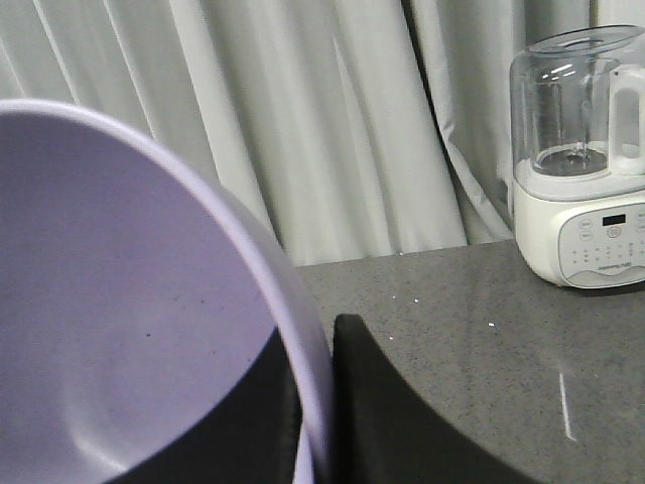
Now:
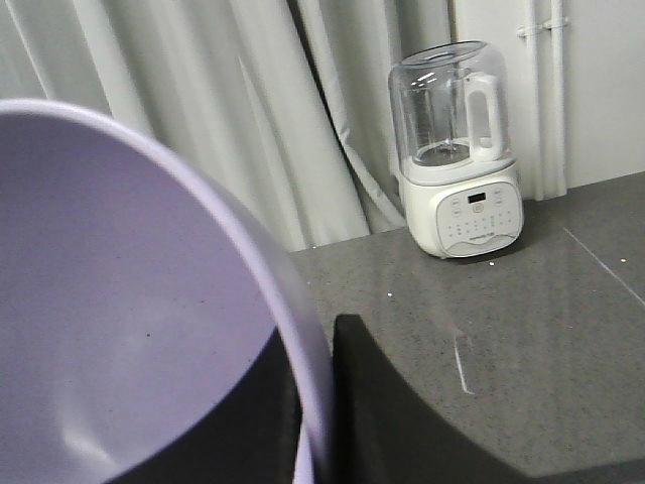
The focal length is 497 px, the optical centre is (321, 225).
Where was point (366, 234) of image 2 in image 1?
[462, 244]
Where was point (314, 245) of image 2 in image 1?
[401, 251]
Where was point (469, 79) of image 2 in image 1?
[617, 72]
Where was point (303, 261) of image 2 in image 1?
[388, 269]
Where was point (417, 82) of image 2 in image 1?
[550, 74]
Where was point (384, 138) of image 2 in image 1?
[494, 136]
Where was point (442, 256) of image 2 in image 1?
[560, 284]
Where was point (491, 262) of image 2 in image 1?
[622, 298]
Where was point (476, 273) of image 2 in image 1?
[602, 310]
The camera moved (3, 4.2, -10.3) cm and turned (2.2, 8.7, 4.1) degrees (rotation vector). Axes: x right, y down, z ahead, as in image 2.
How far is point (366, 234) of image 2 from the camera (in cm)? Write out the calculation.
Same point in image 1: (462, 244)
Lens distortion: small
Without the rotation = (462, 244) rotated by (-2.2, -8.7, -4.1) degrees = (385, 255)
Shift in y = 255 − 234 = 21 px
Pixels from centre = 255 − 225 = 30 px
Depth = (focal length × move down − pixels from centre × move ahead) / shift = (497 × 4.2 − 30 × (-10.3)) / 21 = (2087.4 − (-309)) / 21 = 2396.4 / 21 = 114.1 cm
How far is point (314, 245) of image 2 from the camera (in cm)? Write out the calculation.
Same point in image 1: (401, 251)
Lens distortion: small
Without the rotation = (401, 251) rotated by (-2.2, -8.7, -4.1) degrees = (327, 267)
Shift in y = 267 − 245 = 22 px
Pixels from centre = 267 − 225 = 42 px
Depth = (focal length × move down − pixels from centre × move ahead) / shift = (497 × 4.2 − 42 × (-10.3)) / 22 = (2087.4 − (-432.6)) / 22 = 2520 / 22 = 114.5 cm
